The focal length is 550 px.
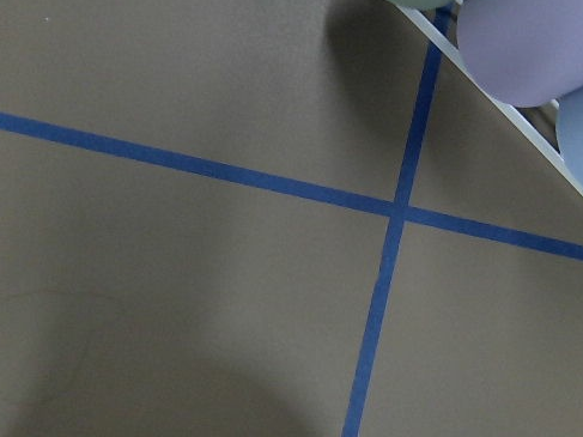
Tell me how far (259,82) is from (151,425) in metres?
0.22

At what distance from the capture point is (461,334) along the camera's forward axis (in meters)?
0.35

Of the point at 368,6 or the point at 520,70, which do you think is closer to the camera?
the point at 520,70

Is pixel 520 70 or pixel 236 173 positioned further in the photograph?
pixel 236 173

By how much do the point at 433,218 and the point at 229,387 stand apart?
0.549 ft

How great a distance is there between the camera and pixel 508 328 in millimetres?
354

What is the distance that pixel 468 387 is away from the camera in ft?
1.16

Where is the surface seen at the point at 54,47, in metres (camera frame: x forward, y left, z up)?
(0.345, 0.144, 0.104)

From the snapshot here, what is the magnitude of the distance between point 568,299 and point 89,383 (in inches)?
12.14

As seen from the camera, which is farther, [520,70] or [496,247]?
[496,247]

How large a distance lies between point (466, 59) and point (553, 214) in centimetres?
13.3

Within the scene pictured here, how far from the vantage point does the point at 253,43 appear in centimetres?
35.1

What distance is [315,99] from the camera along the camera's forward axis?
352 mm

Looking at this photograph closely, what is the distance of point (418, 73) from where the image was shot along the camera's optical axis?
355mm

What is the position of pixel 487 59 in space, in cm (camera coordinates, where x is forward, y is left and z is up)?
(27.8, -10.1, 8.2)

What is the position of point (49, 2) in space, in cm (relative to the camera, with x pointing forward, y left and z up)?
(34.6, 14.7, 13.1)

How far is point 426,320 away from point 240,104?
18.2 cm

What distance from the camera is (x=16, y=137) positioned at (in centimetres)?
34.3

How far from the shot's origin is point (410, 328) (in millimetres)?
352

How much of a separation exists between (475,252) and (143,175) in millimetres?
217

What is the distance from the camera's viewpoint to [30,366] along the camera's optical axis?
34.1 centimetres
